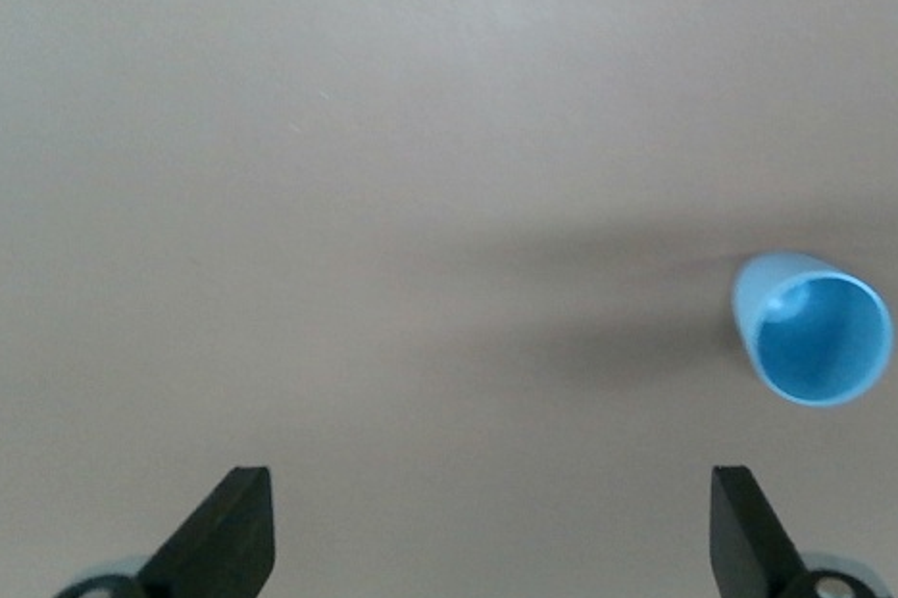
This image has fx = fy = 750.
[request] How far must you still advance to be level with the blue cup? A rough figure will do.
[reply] 34 cm.
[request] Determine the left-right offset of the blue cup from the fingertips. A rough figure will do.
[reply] Right 19 cm.
